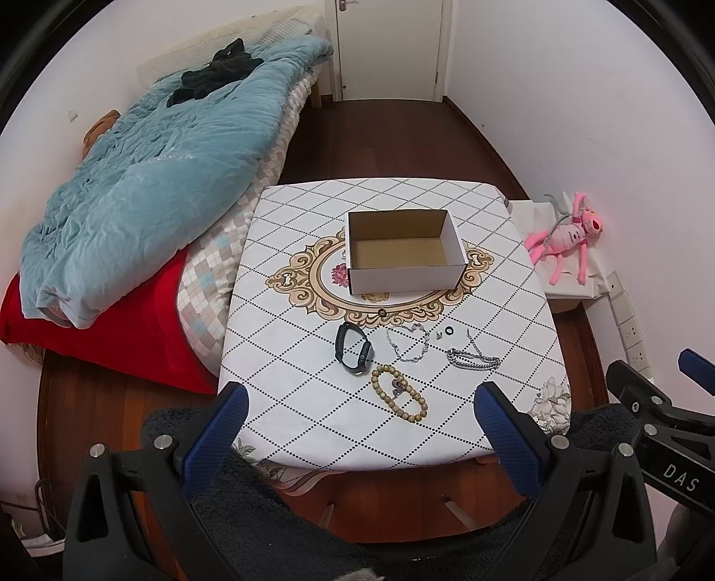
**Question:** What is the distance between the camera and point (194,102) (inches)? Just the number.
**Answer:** 33.5

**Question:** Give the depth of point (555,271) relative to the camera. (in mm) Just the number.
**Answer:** 748

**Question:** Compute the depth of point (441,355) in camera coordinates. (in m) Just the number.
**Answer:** 0.385

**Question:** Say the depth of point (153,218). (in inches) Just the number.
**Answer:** 13.8

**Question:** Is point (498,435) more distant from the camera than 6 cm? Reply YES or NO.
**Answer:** YES

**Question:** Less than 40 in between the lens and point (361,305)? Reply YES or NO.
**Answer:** YES

